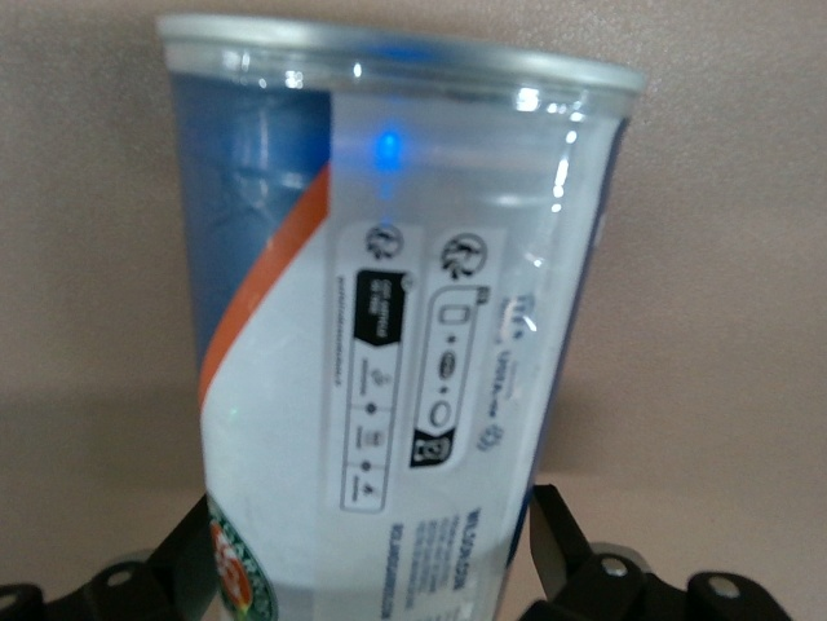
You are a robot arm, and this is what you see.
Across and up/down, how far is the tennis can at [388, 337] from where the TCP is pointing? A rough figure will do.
Right 6 mm, up 66 mm
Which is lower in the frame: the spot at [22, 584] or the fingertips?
The spot at [22, 584]
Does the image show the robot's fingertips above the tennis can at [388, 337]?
No
